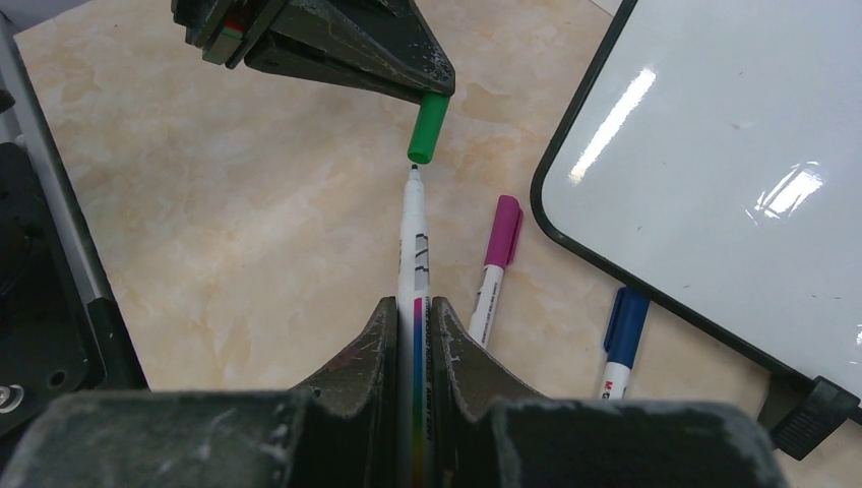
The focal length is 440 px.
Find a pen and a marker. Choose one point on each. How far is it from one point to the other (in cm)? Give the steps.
Pen: pixel (411, 340), depth ≈ 10.1 cm
Marker: pixel (629, 304), depth ≈ 20.1 cm
Difference across the image ≈ 9.6 cm
Depth difference = 20.1 - 10.1 = 10.0 cm
Total distance = sqrt(difference across the image^2 + depth difference^2) = sqrt(9.6^2 + 10.0^2) = 13.9 cm
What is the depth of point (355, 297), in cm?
22.6
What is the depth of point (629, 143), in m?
0.187
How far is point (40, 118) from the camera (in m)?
0.317
